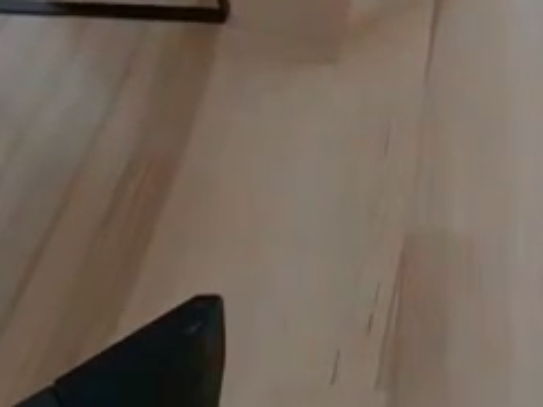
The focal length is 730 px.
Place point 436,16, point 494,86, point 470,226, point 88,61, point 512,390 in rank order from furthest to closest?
point 88,61 → point 436,16 → point 494,86 → point 470,226 → point 512,390

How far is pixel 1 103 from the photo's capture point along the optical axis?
402 mm

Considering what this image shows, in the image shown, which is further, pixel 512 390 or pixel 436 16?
pixel 436 16

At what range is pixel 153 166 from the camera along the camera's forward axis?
1.159ft

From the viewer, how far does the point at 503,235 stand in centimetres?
29.3

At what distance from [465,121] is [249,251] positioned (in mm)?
119

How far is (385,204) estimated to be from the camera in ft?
1.028

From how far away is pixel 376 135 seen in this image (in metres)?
0.340

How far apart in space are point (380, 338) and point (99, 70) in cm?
22.6

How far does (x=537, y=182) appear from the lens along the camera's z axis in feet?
1.005

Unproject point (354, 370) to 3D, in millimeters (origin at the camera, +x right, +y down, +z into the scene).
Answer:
(31, 62, 268)

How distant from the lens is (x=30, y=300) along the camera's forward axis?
0.316 meters

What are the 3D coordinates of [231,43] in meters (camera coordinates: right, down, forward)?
(-0.021, -0.087, 0.401)

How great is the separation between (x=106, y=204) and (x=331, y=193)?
105mm

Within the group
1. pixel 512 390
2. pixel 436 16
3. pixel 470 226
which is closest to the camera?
pixel 512 390

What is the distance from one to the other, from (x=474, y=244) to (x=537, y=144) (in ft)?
0.208

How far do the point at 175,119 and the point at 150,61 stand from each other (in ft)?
0.166

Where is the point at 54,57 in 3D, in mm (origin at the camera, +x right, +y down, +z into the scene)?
(-121, -82, 420)

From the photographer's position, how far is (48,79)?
0.408 metres

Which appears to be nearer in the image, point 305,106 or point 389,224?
point 389,224

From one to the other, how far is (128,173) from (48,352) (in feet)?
0.309

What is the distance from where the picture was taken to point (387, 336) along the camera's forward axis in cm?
27.4
